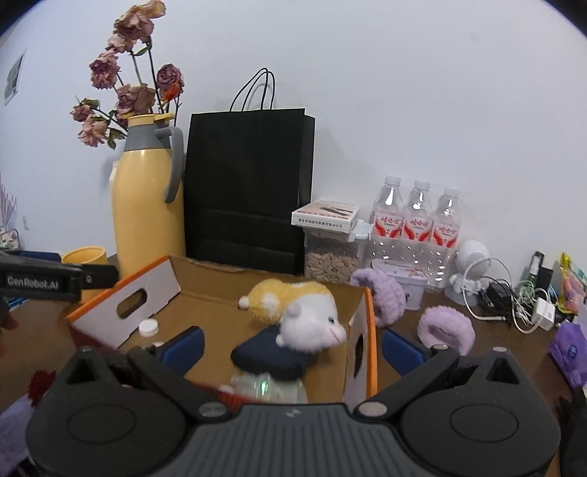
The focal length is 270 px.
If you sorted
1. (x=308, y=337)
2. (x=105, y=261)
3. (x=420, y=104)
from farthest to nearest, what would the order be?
(x=420, y=104) > (x=105, y=261) > (x=308, y=337)

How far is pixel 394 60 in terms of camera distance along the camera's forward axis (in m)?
0.425

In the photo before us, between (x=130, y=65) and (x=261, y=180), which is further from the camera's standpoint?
(x=130, y=65)

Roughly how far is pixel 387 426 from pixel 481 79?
26.35 inches

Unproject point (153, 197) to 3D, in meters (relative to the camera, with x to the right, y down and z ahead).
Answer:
(-0.231, -0.110, 0.398)

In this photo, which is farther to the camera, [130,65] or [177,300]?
[130,65]

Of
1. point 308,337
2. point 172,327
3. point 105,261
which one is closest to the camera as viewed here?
point 308,337

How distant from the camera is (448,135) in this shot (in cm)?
45.5

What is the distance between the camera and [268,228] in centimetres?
50.8

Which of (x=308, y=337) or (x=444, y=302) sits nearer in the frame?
(x=308, y=337)

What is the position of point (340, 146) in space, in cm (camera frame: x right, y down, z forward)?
(9.7, -24.7, 52.7)

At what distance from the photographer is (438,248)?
0.497 metres

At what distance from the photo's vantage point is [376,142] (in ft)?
1.655

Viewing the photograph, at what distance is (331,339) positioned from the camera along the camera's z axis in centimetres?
24.4

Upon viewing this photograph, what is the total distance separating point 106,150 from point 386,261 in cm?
89.1

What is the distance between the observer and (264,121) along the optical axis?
1.459 feet

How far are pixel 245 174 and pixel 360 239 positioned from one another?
24.4cm

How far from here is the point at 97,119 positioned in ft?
1.358

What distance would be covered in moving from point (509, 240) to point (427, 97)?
370mm

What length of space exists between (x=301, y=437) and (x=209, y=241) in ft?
1.785

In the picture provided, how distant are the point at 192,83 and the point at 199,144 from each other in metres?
0.225

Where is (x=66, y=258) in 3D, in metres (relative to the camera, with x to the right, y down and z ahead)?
(-0.423, -0.011, 0.377)

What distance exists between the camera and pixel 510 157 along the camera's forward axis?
0.423 m
